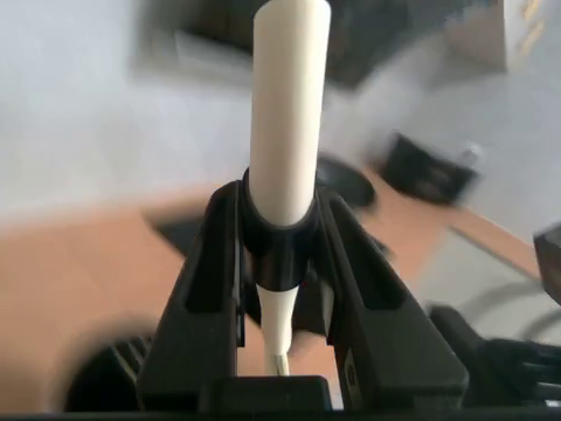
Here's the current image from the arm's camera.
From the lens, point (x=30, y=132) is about 608 millimetres away.
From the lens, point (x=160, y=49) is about 653 millimetres away.
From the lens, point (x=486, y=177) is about 1851 millimetres away.
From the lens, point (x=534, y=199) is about 1759 millimetres away.
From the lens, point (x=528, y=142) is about 1753 millimetres away.
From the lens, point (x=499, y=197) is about 1828 millimetres away.
